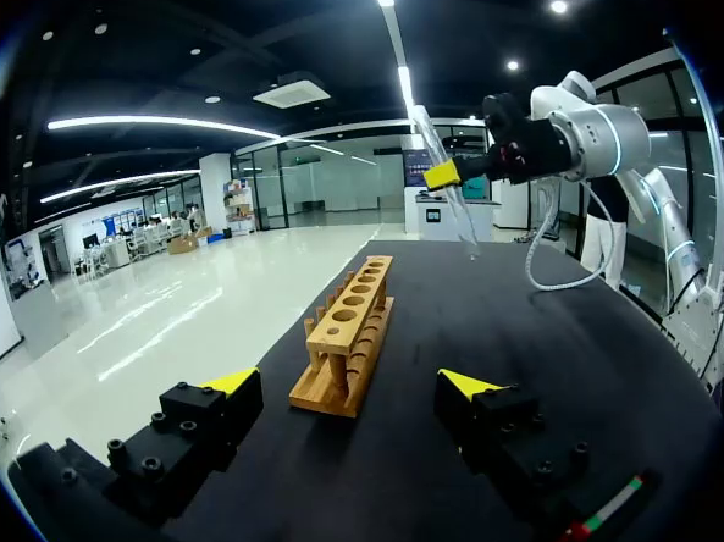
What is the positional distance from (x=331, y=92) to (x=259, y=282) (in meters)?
3.234

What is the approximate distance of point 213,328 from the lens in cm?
207.2

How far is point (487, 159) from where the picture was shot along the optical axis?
0.813 ft

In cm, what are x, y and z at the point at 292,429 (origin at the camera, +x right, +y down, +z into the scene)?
(-6.4, 14.6, 19.9)

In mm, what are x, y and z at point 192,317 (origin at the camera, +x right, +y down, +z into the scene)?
(-1810, 488, 2281)

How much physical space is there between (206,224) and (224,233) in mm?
626

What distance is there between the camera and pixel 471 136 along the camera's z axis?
5.013 m

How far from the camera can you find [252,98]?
315.6 centimetres

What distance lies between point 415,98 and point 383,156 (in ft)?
6.370

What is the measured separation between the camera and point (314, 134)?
546.7cm

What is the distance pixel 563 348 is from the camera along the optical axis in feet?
0.842

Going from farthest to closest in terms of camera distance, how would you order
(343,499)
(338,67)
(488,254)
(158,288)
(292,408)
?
(158,288), (338,67), (488,254), (292,408), (343,499)

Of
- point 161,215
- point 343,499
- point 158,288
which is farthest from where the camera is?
point 161,215

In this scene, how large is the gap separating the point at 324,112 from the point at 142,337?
15.807ft

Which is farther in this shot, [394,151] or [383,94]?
[394,151]

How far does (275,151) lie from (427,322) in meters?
6.562

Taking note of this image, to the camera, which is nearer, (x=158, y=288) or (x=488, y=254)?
(x=488, y=254)

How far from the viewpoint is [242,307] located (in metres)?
2.514

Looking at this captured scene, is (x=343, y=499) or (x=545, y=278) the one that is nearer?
(x=343, y=499)

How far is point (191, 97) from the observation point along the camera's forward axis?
2452 mm

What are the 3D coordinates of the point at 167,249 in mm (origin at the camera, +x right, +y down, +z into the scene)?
(-4854, -583, 5095)

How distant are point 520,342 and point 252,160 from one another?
6814 millimetres

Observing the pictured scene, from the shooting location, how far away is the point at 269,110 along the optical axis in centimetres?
379.9
